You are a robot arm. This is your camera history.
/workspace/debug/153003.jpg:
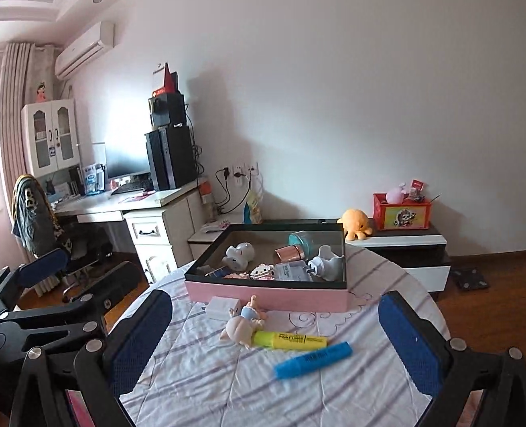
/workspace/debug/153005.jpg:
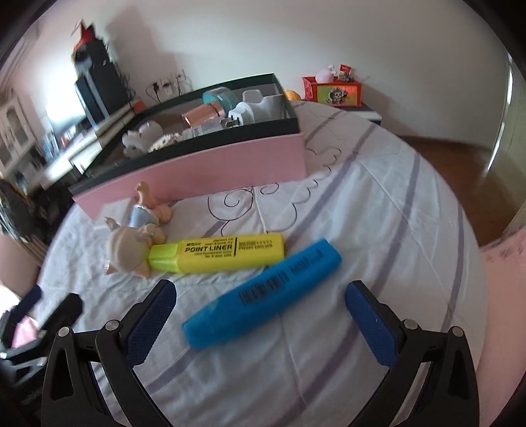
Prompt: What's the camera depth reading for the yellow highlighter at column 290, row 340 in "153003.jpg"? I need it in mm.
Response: 307 millimeters.

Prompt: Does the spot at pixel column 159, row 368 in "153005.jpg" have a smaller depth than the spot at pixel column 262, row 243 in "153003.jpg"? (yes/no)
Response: Yes.

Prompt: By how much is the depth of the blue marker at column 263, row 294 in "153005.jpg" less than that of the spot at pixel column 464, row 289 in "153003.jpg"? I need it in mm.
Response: 1048 millimeters.

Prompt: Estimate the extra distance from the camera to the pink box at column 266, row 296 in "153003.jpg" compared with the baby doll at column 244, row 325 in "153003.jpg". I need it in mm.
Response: 59 millimeters.

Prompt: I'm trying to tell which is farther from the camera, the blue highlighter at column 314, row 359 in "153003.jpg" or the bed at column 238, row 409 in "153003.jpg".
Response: The blue highlighter.

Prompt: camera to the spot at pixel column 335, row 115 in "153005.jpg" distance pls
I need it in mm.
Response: 251 millimeters.

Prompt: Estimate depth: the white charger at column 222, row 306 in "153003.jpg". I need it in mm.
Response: 385 millimeters.

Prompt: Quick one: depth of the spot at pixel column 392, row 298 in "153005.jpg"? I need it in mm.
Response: 97 millimeters.

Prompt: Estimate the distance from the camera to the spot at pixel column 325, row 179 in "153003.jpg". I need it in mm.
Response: 1507 millimeters.

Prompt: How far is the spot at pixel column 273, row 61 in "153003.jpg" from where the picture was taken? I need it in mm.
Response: 1347 millimeters.

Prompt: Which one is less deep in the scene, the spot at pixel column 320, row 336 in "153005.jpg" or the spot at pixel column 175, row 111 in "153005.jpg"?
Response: The spot at pixel column 320, row 336 in "153005.jpg".

